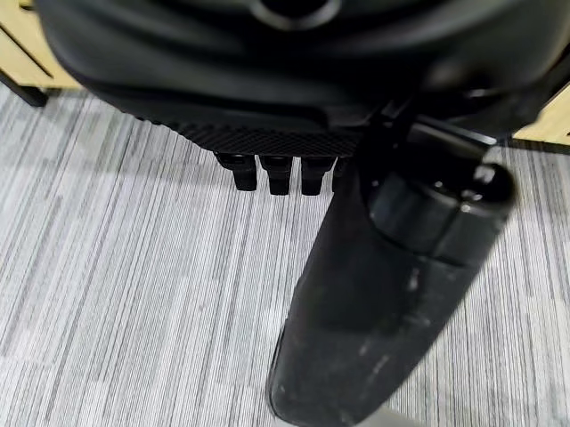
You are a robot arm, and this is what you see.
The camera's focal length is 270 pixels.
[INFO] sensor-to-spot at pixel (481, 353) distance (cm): 57
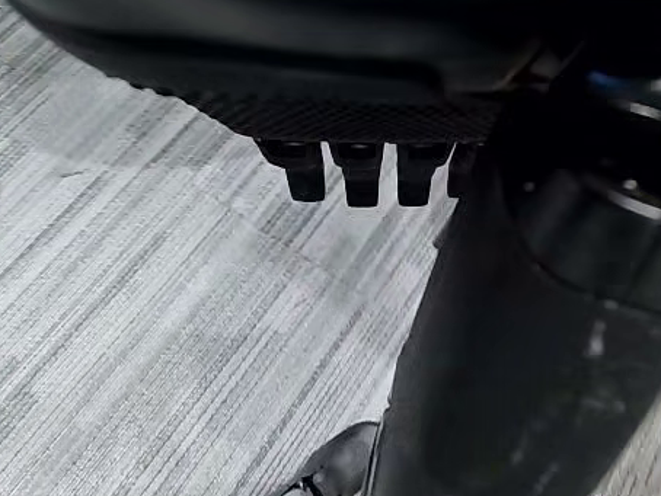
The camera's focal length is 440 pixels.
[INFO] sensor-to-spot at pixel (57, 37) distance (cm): 6
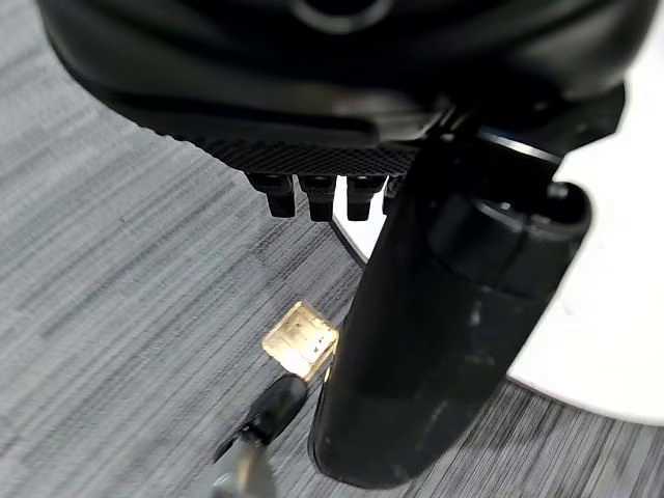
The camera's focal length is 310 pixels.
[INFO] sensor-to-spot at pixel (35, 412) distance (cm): 54
